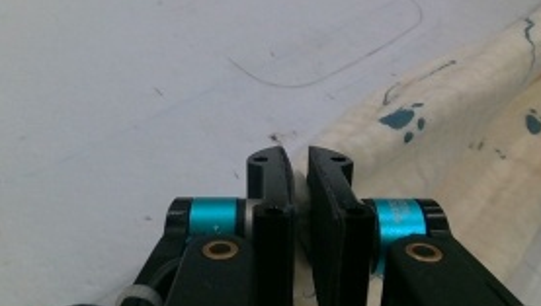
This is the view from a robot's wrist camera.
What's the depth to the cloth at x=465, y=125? Approx. 17.1 cm.
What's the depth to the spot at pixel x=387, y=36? Approx. 25.6 cm.
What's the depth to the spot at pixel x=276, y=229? Approx. 7.9 cm.
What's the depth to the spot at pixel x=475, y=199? Approx. 18.3 cm.
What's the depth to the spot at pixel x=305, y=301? Approx. 10.8 cm.
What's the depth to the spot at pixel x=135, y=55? Approx. 20.7 cm.
